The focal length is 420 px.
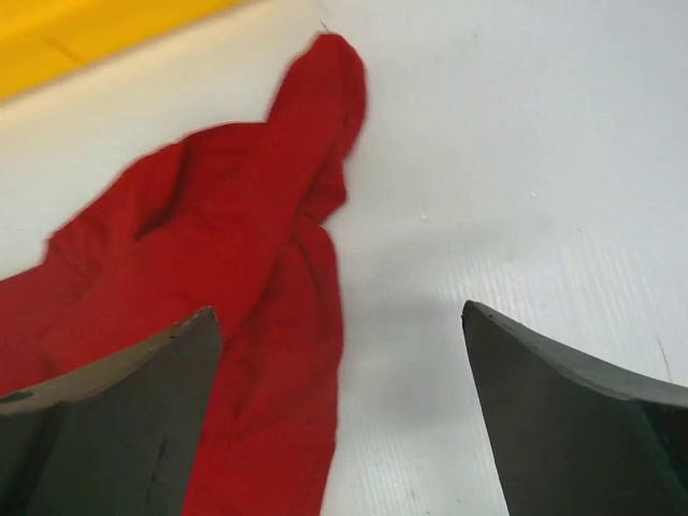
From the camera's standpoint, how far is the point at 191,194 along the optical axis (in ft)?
0.924

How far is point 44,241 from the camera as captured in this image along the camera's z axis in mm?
319

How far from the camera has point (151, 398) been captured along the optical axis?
0.096 metres

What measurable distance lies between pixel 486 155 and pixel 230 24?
213 millimetres

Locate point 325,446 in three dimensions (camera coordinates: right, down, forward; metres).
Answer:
(-0.013, 0.116, 0.264)

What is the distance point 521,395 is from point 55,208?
1.158 ft

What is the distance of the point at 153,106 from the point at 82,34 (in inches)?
2.56

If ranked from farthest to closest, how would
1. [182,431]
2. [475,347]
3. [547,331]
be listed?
1. [547,331]
2. [475,347]
3. [182,431]

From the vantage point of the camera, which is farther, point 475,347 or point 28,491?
point 475,347

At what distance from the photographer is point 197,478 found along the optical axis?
10.36 inches

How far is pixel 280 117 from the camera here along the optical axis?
0.880 ft

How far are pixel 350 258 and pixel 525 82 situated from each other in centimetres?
16.3

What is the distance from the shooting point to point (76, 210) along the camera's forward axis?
1.039 ft

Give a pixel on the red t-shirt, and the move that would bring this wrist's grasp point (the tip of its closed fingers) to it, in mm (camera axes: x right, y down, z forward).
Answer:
(237,215), offset (-66, -47, 111)

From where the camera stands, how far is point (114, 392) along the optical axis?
3.20 inches

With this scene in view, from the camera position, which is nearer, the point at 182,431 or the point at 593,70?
the point at 182,431

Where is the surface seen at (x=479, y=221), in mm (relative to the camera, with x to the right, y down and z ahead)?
(86, -27, 267)

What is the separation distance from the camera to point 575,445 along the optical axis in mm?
78
